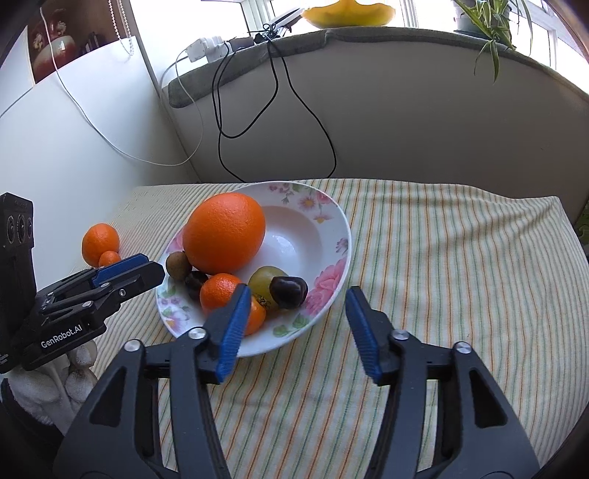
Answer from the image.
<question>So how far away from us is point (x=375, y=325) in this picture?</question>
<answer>81 mm.</answer>
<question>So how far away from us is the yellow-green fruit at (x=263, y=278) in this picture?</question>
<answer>155 mm.</answer>
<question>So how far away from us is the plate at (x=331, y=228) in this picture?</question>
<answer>179 mm.</answer>
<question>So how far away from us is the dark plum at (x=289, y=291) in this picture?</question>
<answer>133 mm.</answer>
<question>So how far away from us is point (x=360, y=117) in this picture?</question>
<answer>364 mm.</answer>
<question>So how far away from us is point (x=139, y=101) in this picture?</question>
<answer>400 mm.</answer>
